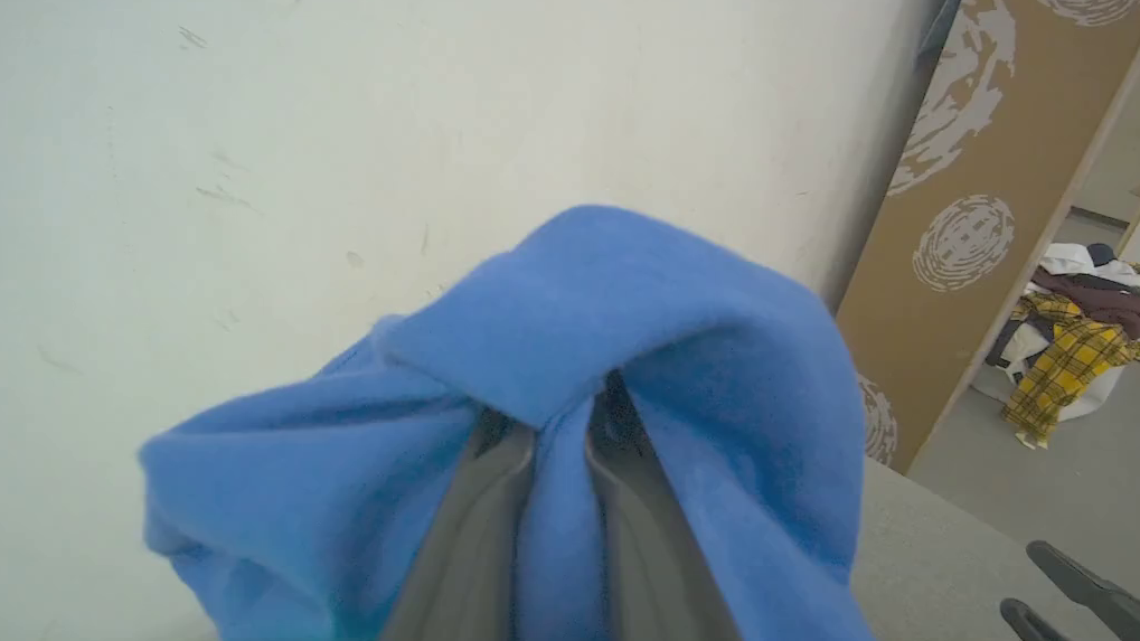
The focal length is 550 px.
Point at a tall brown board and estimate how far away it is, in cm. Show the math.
Position in the image: (983, 182)
Edges: (901, 156), (1056, 229)
Size in the image = sqrt((1056 - 901)^2 + (229 - 156)^2) = 171 px
True size ≈ 25.3 cm
Distance = focal length * true size / size in the image = 550 * 25.3 / 171 = 81.4 cm
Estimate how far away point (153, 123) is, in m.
0.310
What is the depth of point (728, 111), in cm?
66.4
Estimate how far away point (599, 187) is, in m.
0.578
